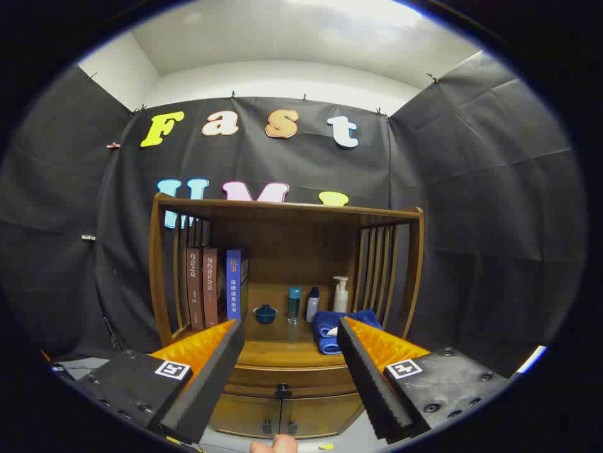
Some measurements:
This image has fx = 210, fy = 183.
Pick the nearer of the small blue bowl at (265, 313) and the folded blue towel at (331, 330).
folded blue towel
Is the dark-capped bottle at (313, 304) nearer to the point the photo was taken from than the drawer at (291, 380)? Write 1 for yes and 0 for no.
0
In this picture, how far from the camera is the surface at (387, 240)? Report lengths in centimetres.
52.8
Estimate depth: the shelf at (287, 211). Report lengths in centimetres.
40.2
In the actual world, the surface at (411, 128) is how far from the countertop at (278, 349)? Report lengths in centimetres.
140.6
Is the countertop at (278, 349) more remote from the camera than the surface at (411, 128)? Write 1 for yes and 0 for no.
0
